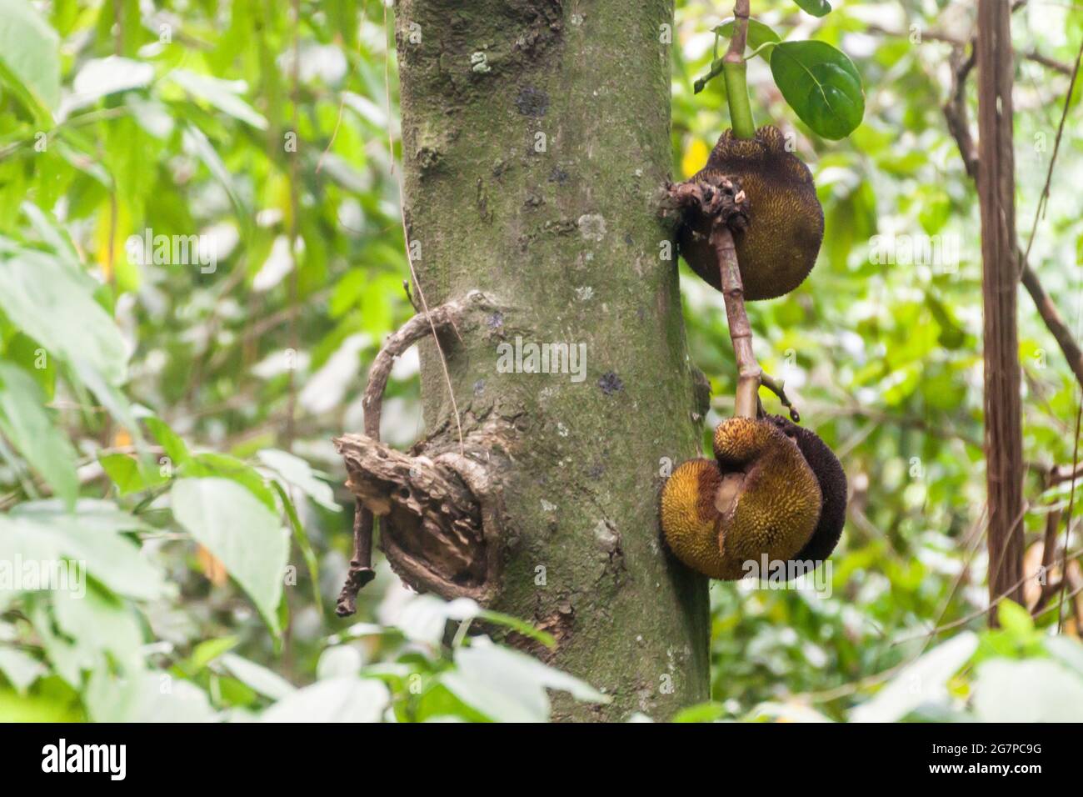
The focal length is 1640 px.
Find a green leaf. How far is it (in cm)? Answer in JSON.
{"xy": [509, 684], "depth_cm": 114.4}
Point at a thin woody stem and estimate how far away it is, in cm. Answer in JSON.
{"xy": [736, 324], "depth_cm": 173.0}
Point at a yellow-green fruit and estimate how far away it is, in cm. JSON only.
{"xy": [768, 212], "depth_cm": 179.9}
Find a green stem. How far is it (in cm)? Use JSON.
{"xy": [739, 99], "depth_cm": 185.0}
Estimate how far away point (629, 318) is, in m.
1.69
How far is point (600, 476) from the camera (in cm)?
164.3
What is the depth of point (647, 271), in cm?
171.3
